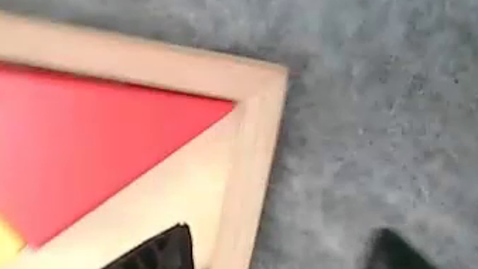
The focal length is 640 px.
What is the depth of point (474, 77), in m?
0.173
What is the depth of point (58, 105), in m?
0.166
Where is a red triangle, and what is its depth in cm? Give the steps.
Location: (48, 145)
Opposite edges: (17, 231), (43, 71)
Span in pixels = √((43 - 17)² + (231 - 71)²) = 162 px
True span ≈ 4.5 cm
Depth = focal length × true span / span in pixels = 640 × 4.5 / 162 = 17.8 cm
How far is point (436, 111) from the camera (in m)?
0.176
